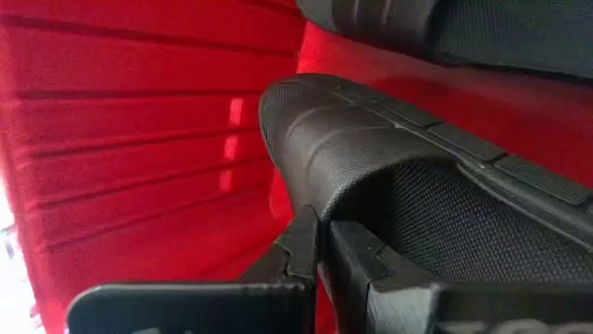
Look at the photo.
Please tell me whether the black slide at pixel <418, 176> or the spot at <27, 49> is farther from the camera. The spot at <27, 49>.
